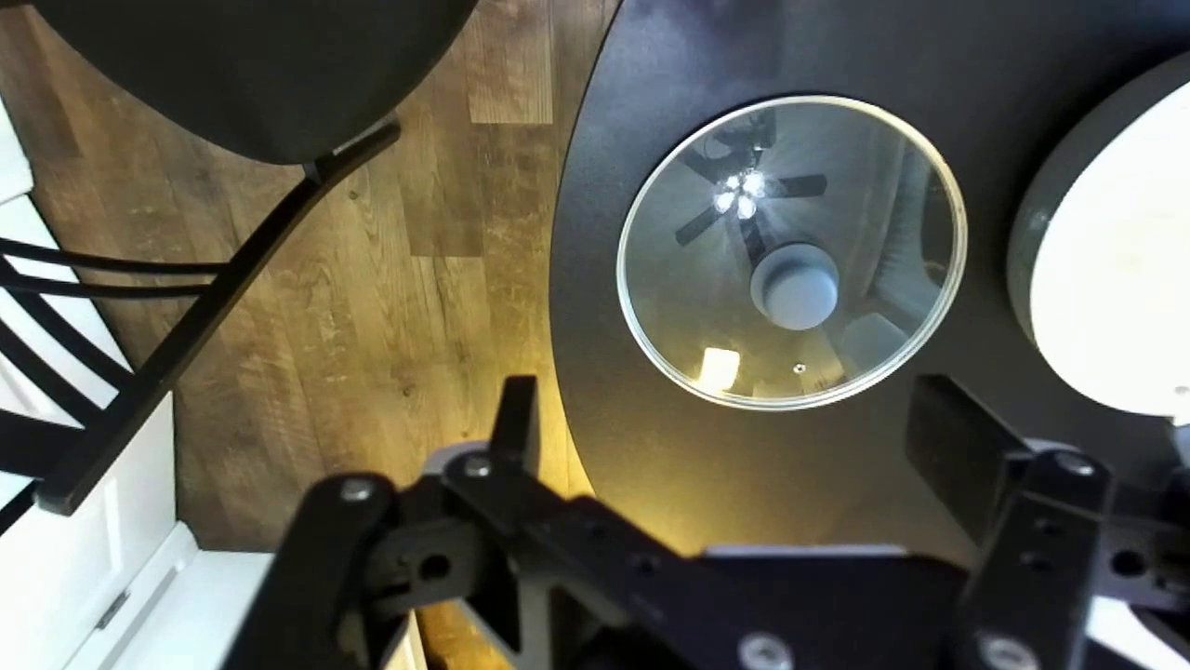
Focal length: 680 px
**For this image, determine the depth of the lid. Round it.**
About 57 centimeters.

**Depth estimate for the pot, please. Round it.**
About 47 centimeters.

**Next, the distance between the knob at (796, 286) and the lid at (707, 307). Round it.**
About 8 centimeters.

**Can I get the width of the lid? Round it.**
About 27 centimeters.

